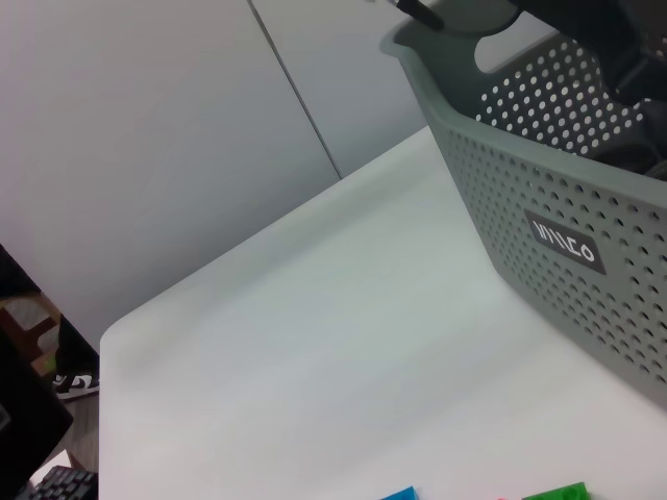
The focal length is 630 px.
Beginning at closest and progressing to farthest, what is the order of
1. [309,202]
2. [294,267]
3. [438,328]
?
[438,328], [294,267], [309,202]

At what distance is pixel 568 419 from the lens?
0.35 meters

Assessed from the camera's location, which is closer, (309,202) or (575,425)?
(575,425)

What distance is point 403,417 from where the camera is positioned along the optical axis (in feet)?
1.34

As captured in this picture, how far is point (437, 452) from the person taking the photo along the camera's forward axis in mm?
375

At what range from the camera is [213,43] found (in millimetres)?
699

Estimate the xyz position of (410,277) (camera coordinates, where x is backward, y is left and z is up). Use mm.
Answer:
(-532, -59, -20)

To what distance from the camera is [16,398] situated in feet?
2.47

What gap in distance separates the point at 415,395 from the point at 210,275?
1.184 feet

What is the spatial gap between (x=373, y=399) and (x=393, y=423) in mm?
29

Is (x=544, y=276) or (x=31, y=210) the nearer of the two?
(x=544, y=276)

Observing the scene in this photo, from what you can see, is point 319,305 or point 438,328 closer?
point 438,328

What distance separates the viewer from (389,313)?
50.5 cm

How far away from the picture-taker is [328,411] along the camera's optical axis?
1.460ft

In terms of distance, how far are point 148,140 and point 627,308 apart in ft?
1.88

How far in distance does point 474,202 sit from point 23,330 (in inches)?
99.03

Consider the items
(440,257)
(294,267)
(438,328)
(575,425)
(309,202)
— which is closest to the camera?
(575,425)

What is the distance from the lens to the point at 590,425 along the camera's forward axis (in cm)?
34.4

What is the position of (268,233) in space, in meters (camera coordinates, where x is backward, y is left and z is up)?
(-0.735, 0.083, 0.023)

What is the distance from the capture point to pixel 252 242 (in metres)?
0.74

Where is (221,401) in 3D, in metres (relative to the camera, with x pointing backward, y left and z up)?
(-0.513, 0.096, -0.120)

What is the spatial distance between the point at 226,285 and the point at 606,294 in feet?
1.46

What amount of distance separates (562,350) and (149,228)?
53.1 centimetres
